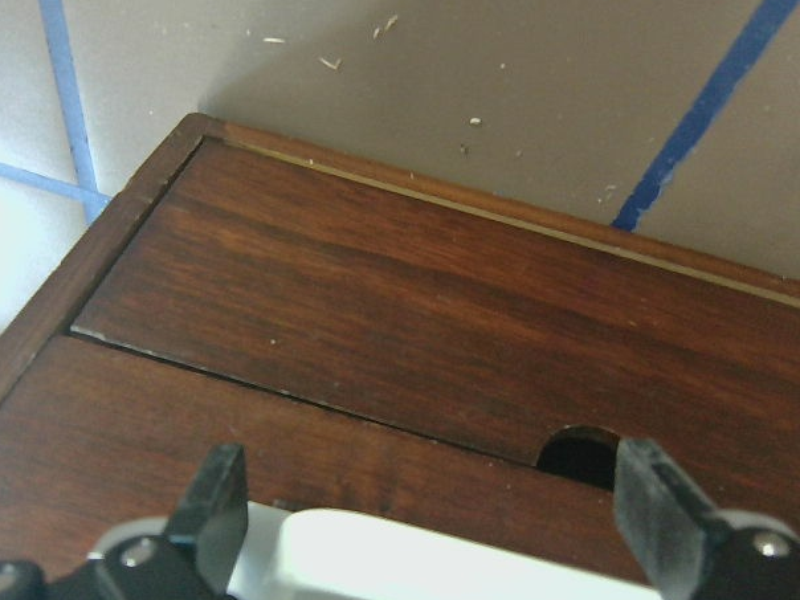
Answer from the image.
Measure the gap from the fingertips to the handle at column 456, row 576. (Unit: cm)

The fingertips are 3.8 centimeters from the handle at column 456, row 576.

